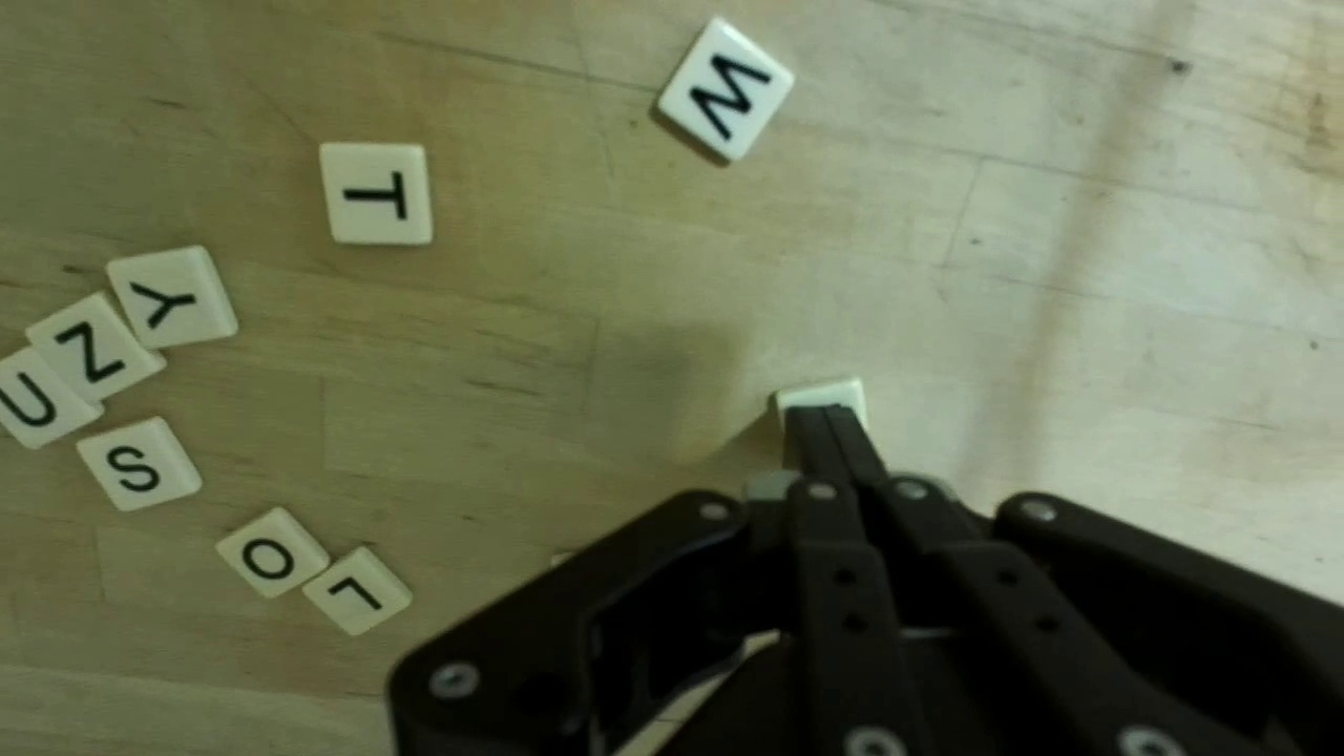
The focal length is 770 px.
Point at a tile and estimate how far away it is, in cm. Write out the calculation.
Pixel: (138, 460)
Edges: (97, 479), (185, 452)
Apparent span = sqrt((185 - 97)**2 + (479 - 452)**2) = 92 px
Actual span ~ 2.0 cm
Distance = focal length * actual span / apparent span = 770 * 2.0 / 92 = 16.7 cm
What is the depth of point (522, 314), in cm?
16.2
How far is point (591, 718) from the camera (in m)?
0.090
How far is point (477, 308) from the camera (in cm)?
16.1
